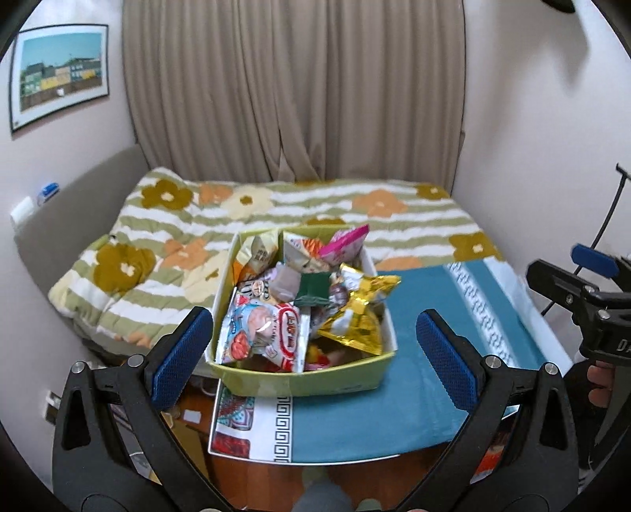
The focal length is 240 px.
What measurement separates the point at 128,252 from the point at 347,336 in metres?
1.016

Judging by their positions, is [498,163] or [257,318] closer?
[257,318]

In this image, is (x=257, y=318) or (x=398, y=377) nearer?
(x=257, y=318)

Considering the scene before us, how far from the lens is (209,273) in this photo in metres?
0.856

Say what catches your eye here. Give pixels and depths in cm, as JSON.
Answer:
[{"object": "gold packet", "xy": [359, 319], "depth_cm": 30.2}, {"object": "blue-clothed table", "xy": [406, 381], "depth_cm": 36.2}, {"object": "striped floral quilt", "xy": [276, 205], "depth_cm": 122.7}, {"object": "pink packet", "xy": [347, 240], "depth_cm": 45.8}, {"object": "dark green packet", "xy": [316, 288], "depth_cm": 38.3}, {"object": "yellow-green box", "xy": [300, 380], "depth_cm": 29.2}]

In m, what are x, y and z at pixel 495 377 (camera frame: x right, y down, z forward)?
(0.073, 0.055, 0.067)

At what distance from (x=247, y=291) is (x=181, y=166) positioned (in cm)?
132.2

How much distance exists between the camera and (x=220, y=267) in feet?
2.893

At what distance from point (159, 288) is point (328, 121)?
121.6 centimetres

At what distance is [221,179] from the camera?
1.466m

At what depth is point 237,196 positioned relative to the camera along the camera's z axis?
1.262m

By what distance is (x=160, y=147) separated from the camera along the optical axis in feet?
4.041

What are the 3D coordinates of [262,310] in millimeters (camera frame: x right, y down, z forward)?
(-74, 94, 322)

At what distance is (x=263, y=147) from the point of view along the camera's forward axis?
4.340 feet

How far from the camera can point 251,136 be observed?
127.7cm

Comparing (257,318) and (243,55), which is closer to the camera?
(257,318)

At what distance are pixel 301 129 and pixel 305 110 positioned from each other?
115 millimetres

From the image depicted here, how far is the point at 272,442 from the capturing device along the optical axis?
0.283 meters
